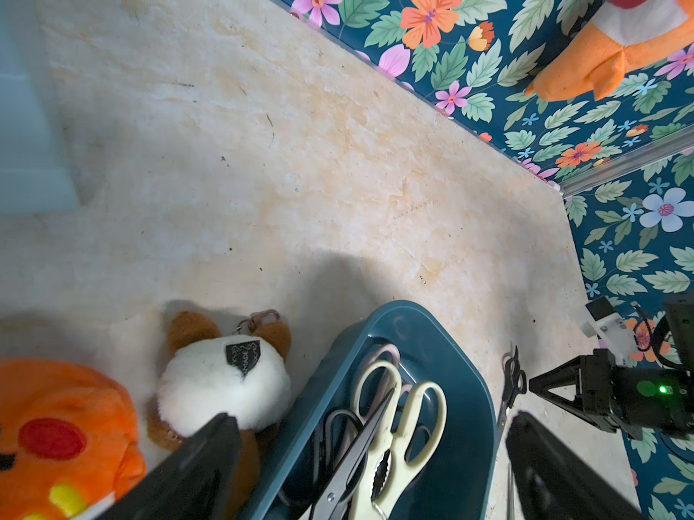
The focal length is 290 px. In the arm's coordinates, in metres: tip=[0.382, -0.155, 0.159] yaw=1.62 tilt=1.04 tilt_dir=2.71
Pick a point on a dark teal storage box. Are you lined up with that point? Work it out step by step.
Dark teal storage box: pixel (448, 493)
Spot straight below the gripper: (251, 409)
Error right in the image ~ 0.149 m
Error up in the image ~ -0.061 m
Image right, in the arm's axes = (cos(yaw), sin(yaw)) = (cos(1.62), sin(1.62)) = (-0.049, 0.999)
Image up, in the arm's axes = (-sin(yaw), cos(yaw)) = (-0.999, -0.049)
Move = error right * image right + error up * image up = 0.149 * (-0.049, 0.999) + (-0.061) * (-0.999, -0.049) = (0.054, 0.152) m
Target = tip + move = (0.382, -0.155) + (0.054, 0.152) = (0.436, -0.003) m
Distance to move = sqrt(0.054**2 + 0.152**2) = 0.161 m
Lined up (within 0.02 m)? 0.161 >= 0.02, so no
